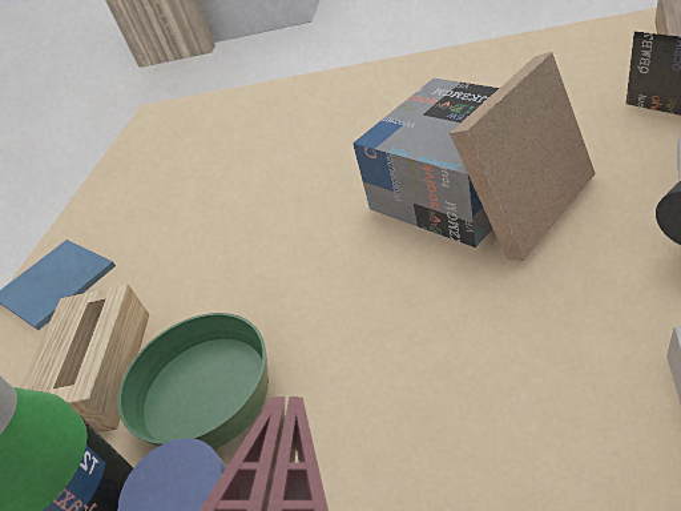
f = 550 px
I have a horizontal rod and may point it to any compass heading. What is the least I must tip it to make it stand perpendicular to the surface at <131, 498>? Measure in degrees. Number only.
90

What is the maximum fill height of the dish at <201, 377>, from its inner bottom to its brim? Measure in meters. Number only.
0.015

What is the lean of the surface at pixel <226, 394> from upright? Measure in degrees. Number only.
90

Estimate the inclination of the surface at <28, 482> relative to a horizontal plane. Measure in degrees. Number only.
65

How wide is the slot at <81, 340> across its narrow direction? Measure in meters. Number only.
0.011

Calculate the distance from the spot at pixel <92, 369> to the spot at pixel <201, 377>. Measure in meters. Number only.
0.051

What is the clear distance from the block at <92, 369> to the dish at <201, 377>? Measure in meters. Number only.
0.009

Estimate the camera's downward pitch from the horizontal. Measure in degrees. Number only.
41

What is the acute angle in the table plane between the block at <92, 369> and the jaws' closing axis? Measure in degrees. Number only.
87

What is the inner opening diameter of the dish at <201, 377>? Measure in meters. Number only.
0.069

